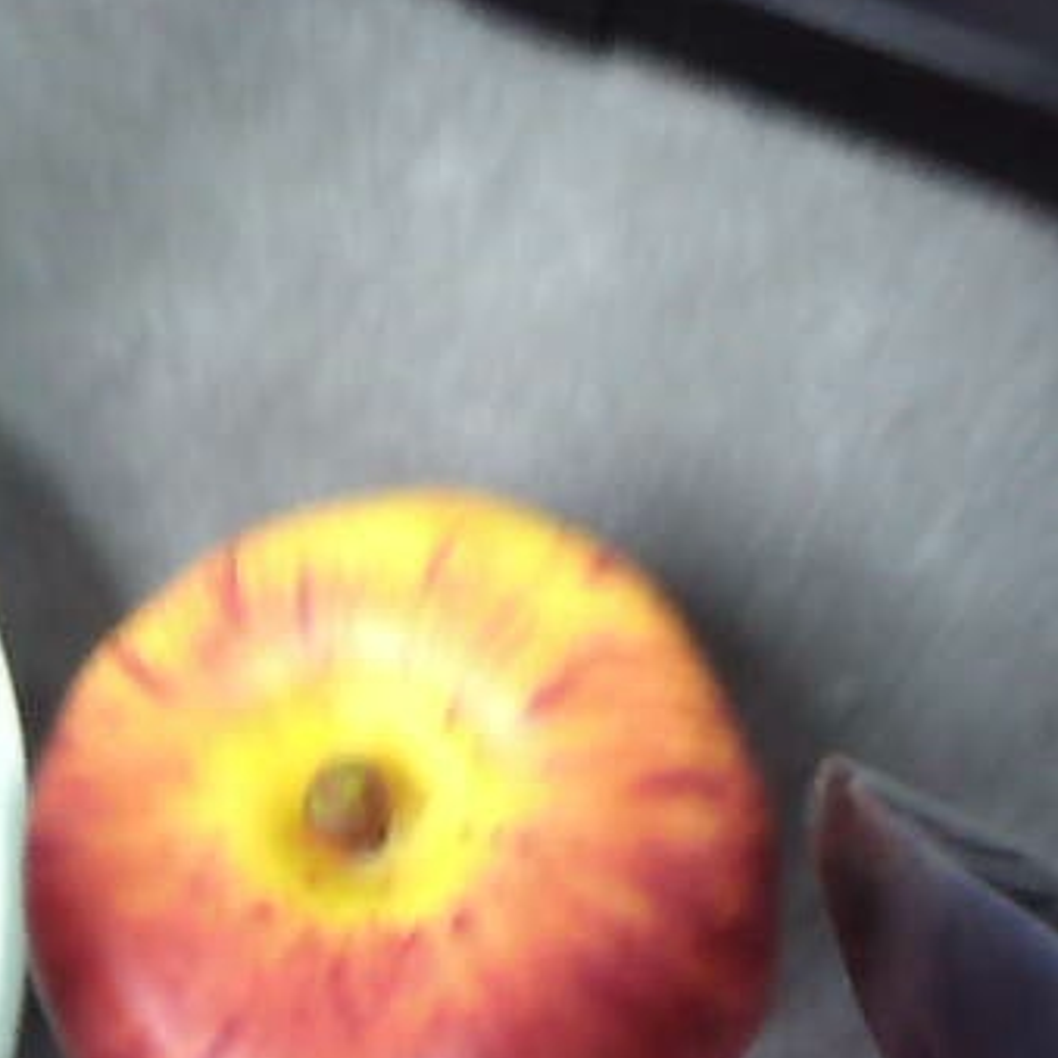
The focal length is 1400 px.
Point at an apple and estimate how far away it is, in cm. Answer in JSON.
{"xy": [394, 862], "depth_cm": 11.4}
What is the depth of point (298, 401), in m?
0.20
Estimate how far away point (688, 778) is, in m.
0.11
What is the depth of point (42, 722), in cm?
18.8
